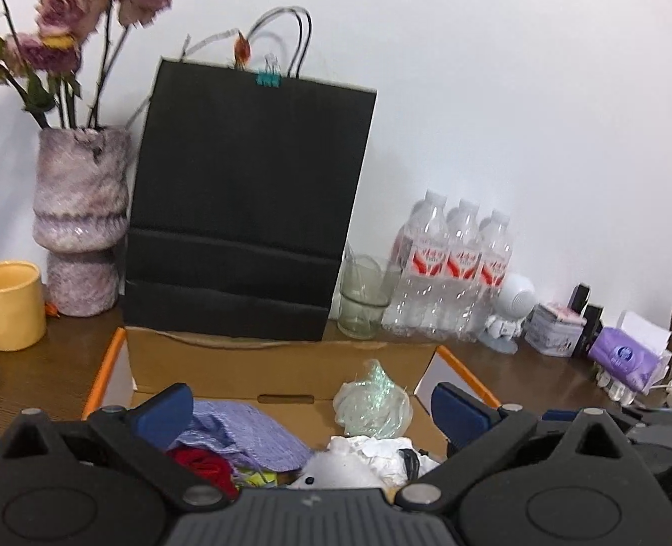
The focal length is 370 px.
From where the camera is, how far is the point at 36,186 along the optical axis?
33.7cm

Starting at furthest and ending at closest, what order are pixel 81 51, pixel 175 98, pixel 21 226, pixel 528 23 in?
pixel 528 23 > pixel 21 226 > pixel 175 98 > pixel 81 51

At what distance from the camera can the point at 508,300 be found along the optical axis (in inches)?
23.12

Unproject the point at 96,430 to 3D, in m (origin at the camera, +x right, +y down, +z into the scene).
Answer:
(-0.058, 0.038, 0.071)

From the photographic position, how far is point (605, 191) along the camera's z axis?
0.632m

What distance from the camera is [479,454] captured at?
71mm

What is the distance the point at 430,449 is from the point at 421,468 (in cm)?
7.6

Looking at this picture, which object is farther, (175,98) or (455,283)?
(455,283)

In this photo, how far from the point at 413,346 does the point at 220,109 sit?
332 mm

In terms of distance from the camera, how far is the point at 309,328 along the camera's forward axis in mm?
462

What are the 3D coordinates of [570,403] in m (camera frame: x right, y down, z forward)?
(0.366, 0.194, 0.471)

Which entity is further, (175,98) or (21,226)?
(21,226)

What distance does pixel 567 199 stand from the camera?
618mm

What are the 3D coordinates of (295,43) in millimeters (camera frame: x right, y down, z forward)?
(-51, -319, 448)

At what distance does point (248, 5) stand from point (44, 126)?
1.020 feet

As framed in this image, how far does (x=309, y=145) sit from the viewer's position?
1.295ft

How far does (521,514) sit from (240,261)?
1.321ft

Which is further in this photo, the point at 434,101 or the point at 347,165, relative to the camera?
the point at 434,101

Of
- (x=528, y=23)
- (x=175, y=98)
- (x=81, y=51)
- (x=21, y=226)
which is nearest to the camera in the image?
(x=81, y=51)

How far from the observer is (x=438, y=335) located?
60.3cm

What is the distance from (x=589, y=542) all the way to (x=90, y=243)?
47.3 centimetres

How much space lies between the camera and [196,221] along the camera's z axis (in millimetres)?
398

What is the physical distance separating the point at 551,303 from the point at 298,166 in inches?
23.72
